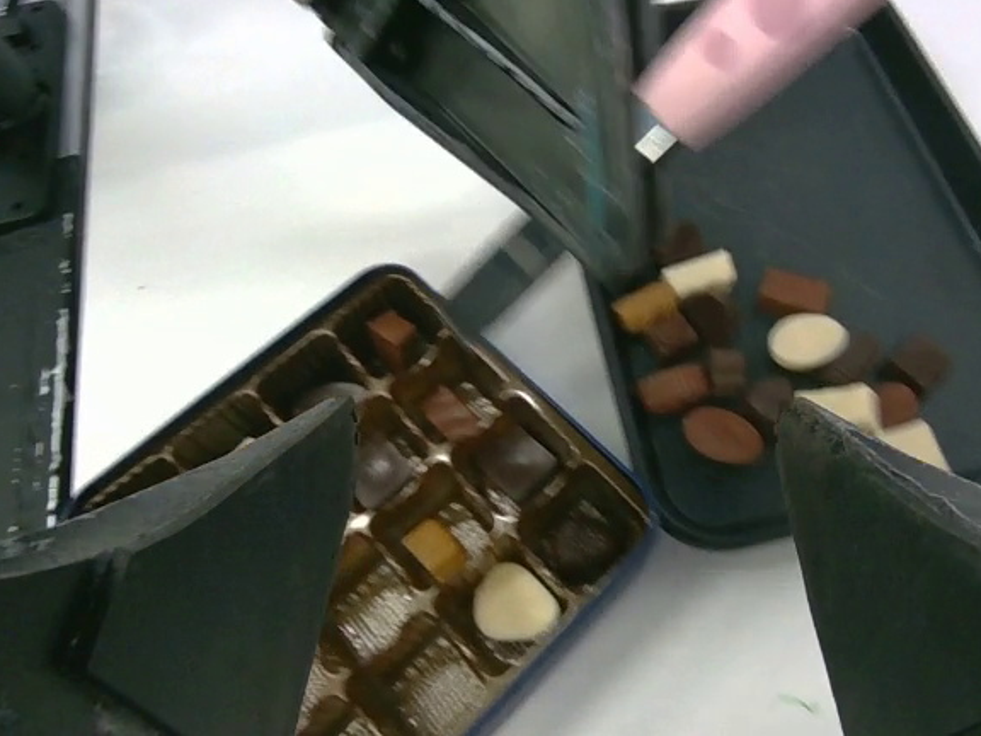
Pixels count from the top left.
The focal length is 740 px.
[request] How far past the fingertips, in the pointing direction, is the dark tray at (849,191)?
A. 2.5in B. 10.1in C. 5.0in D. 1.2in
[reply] B
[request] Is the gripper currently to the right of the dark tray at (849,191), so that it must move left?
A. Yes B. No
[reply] B
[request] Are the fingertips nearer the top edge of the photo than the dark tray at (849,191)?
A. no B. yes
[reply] A
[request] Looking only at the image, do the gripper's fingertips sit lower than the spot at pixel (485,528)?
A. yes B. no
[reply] B
